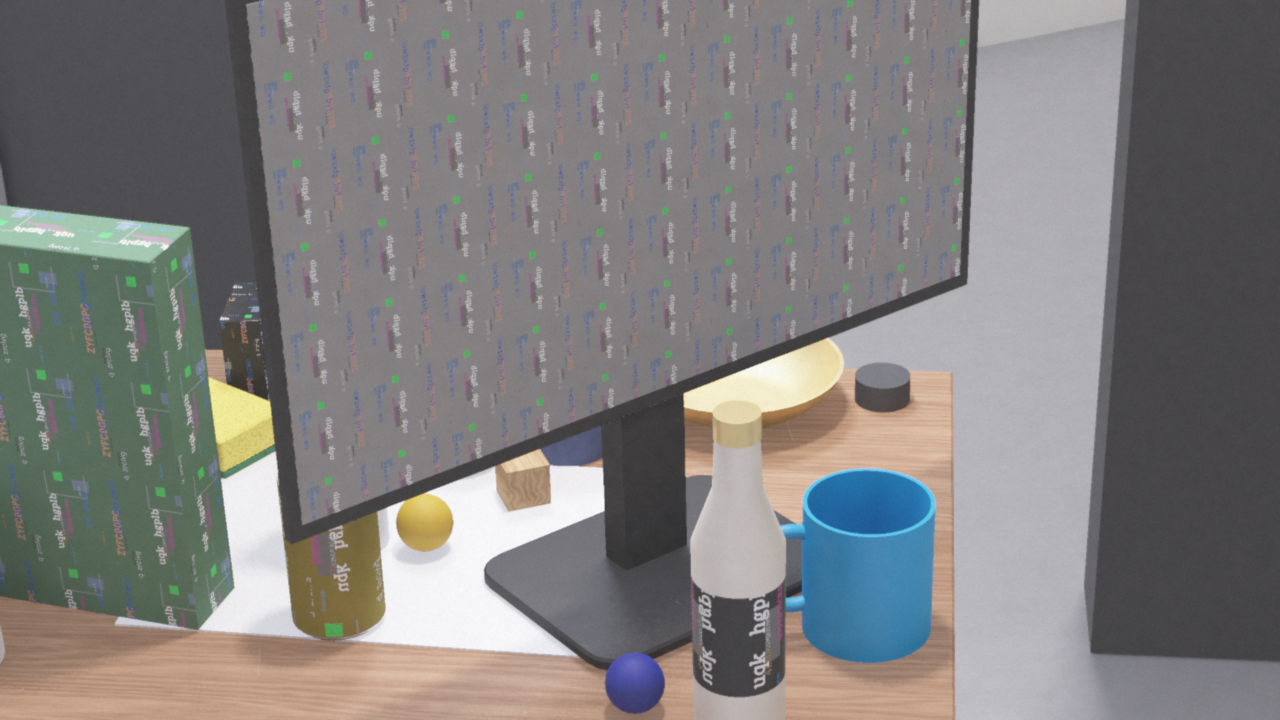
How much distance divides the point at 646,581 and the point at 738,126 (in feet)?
1.093

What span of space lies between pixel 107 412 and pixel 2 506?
13.1 cm

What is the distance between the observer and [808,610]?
1.615 meters

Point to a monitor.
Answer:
(579, 246)

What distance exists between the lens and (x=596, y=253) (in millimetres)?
1551

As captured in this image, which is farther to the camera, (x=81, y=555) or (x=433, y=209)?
(x=81, y=555)

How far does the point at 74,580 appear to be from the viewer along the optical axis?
5.477 feet

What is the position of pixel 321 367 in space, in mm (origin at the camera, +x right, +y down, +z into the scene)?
(-195, 5, 1448)

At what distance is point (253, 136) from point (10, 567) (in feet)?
1.583

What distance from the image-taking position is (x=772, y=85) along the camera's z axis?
159.2cm

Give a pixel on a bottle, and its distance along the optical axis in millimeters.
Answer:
[738,580], 1462 millimeters

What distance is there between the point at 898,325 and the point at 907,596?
7.461ft

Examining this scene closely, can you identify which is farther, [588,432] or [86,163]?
[86,163]

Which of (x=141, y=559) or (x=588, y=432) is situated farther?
(x=588, y=432)

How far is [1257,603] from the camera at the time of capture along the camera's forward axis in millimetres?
2937

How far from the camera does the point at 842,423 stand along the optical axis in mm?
1898

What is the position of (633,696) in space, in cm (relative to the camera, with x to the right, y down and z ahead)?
(-0.4, 21.9, 153.5)

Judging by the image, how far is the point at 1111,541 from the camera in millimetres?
2919

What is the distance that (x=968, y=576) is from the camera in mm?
3170
